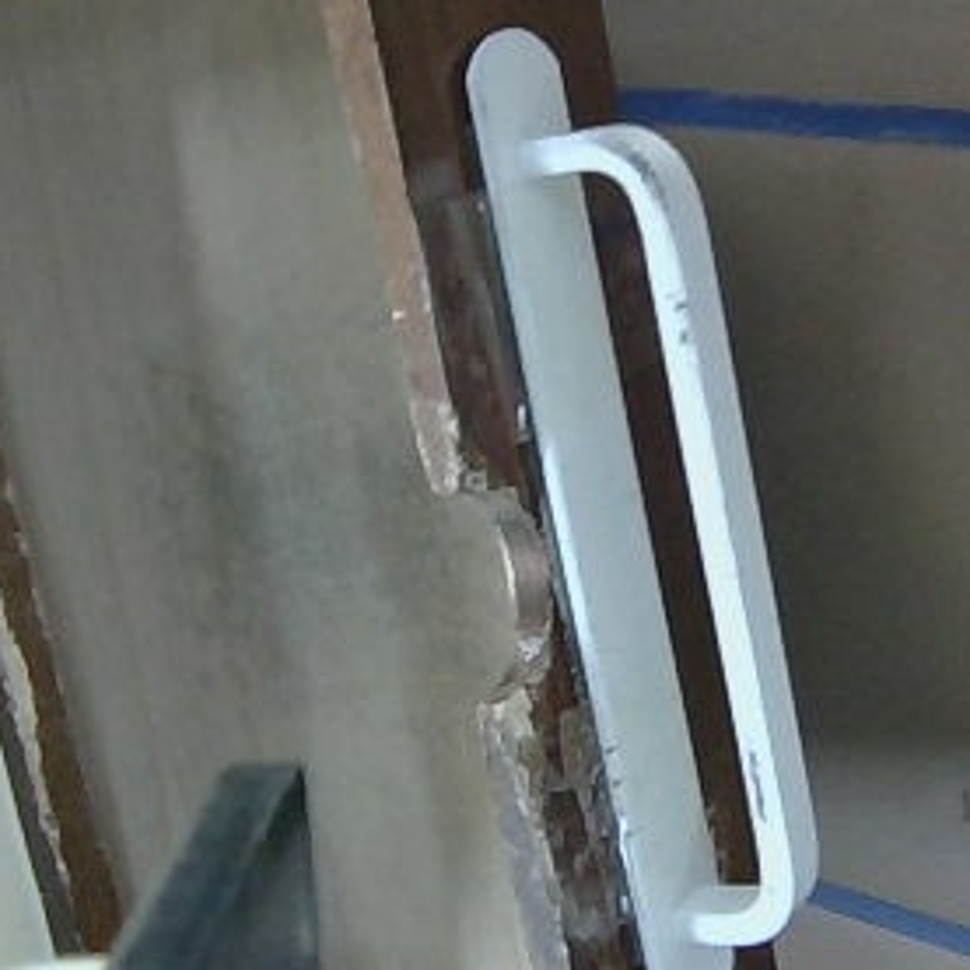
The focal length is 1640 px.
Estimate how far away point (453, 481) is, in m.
0.295
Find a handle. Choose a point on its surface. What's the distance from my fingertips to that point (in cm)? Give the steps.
Where the fingertips would meet: pixel (801, 784), depth: about 15.9 cm
Handle: pixel (520, 103), depth: about 30.8 cm
Forward = object depth - fingertip depth = 30.8 - 15.9 = 14.9 cm
Right of the fingertips: about -4.2 cm
Down from the fingertips: about -9.2 cm
Total distance = sqrt(forward^2 + right^2 + down^2) = sqrt(14.9^2 + (-4.2)^2 + (-9.2)^2) = 18.0 cm
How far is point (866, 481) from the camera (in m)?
0.461
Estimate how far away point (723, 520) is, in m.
0.302
